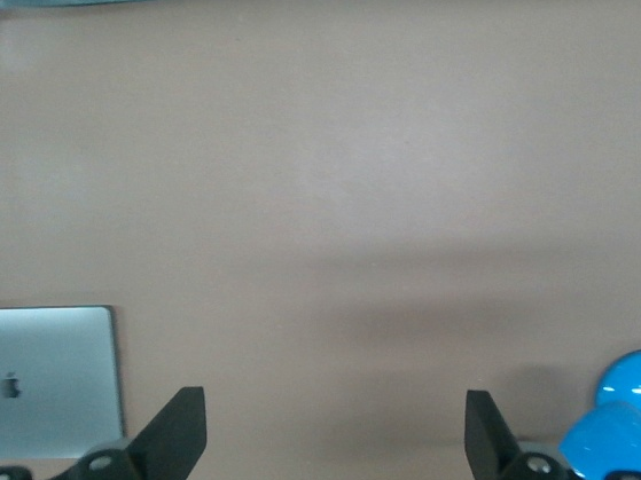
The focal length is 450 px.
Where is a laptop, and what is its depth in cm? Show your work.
Location: (60, 380)
Opposite edges: (59, 308), (62, 458)
Size in the image = sqrt((62 - 59)^2 + (458 - 308)^2) = 150 px
True size ≈ 21.3 cm
Depth = focal length * true size / size in the image = 450 * 21.3 / 150 = 63.9 cm
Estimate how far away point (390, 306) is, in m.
0.570
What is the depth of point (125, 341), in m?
0.596
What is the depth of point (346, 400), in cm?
58.5
